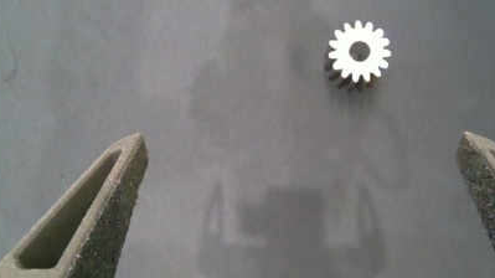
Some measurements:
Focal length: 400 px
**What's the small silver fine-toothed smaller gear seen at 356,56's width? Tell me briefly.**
The true width of the small silver fine-toothed smaller gear seen at 356,56 is 3.9 centimetres.

